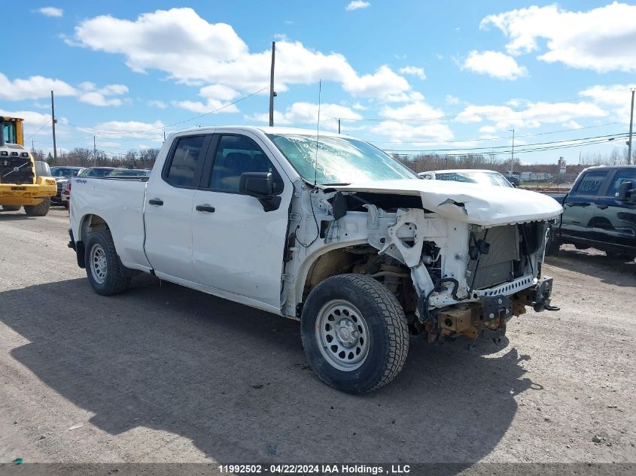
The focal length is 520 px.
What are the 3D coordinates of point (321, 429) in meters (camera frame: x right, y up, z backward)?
(0.02, -1.28, -3.48)

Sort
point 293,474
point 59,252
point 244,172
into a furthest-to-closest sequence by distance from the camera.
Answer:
point 59,252, point 244,172, point 293,474

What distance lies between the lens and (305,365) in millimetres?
4574

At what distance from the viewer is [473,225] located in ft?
12.5

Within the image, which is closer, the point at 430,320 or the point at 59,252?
the point at 430,320

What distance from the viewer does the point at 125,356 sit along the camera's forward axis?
15.6ft

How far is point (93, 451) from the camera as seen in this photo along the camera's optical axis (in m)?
3.20

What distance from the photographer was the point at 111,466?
120 inches

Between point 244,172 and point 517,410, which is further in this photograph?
point 244,172

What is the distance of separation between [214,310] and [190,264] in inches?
43.8

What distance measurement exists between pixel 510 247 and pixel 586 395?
1291 millimetres

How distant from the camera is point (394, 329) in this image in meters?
3.75

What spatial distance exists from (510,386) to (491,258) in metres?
1.05

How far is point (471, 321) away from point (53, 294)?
5.56m

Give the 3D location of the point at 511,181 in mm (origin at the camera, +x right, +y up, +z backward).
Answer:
(5295, 1545, -14297)

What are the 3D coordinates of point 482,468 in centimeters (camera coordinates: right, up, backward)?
(97, -136, -308)

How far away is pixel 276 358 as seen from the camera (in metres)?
4.72

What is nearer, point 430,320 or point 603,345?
point 430,320

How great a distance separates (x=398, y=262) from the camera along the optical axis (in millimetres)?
4141

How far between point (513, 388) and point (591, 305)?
330cm

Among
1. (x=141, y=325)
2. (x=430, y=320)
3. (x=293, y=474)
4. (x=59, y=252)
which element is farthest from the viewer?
(x=59, y=252)

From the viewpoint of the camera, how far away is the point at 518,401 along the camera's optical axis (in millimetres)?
3953

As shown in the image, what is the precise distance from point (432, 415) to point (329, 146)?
2701mm
